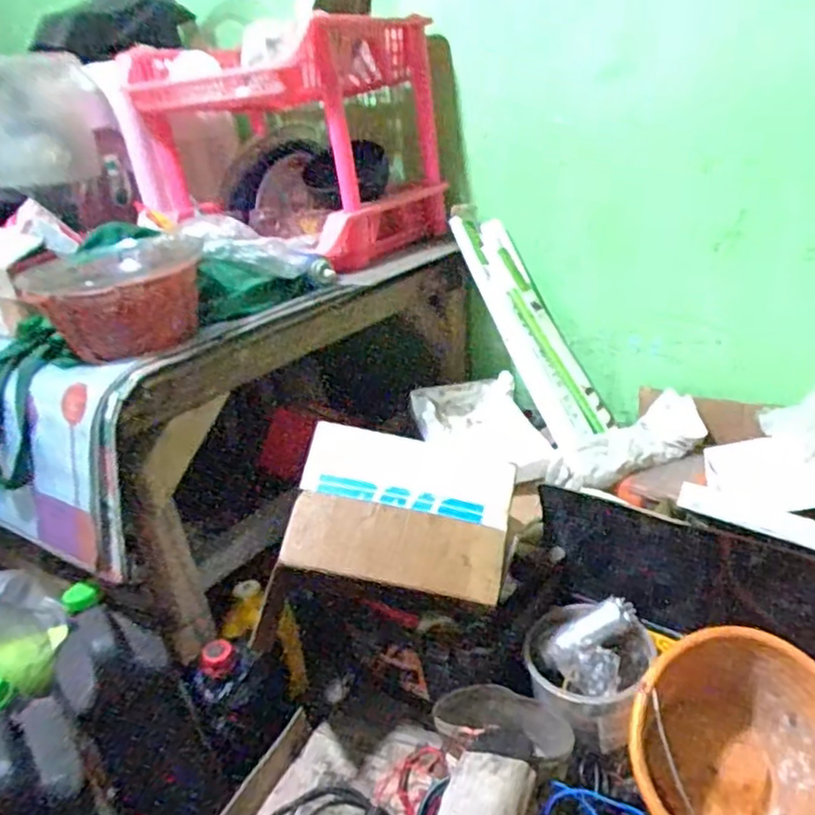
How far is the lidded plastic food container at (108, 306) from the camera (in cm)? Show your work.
Edges: (17, 291), (201, 244)
True size ≈ 23.4 cm
Size in the image = √((201 − 17)² + (291 − 244)²) = 190 px
Focal length ≈ 660 px
Depth = focal length × true size ÷ size in the image = 660 × 23.4 ÷ 190 = 81.3 cm
